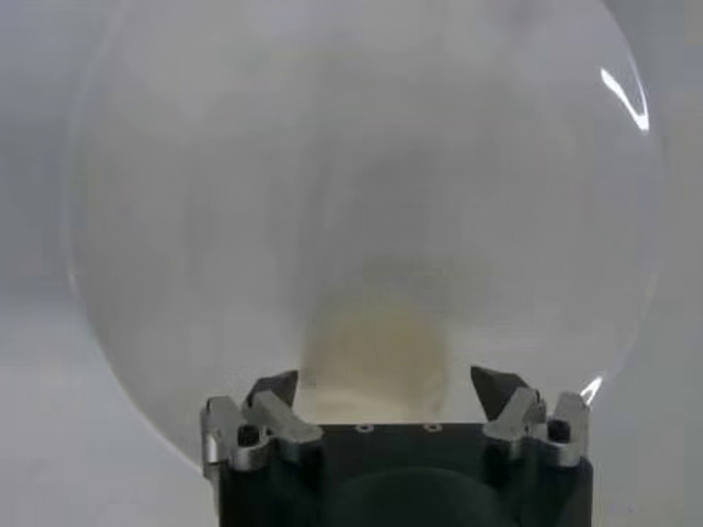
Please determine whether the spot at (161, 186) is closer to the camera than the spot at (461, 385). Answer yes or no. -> Yes.
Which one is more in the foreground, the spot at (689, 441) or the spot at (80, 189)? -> The spot at (80, 189).
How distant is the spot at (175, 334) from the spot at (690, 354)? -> 33.1 cm.
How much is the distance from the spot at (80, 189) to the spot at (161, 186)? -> 3.2 cm.
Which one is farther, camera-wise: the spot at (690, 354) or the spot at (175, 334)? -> The spot at (690, 354).
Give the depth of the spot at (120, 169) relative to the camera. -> 21.2 cm.
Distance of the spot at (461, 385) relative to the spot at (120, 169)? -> 21.0 cm.
